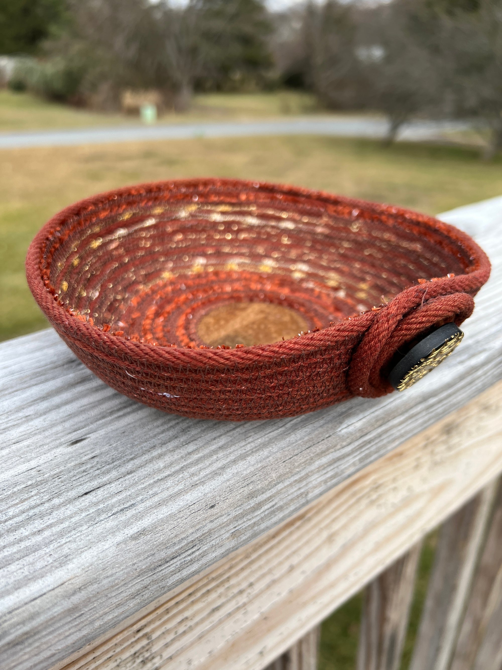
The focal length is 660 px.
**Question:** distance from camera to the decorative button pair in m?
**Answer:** 0.231

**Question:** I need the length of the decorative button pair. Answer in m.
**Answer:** 0.031

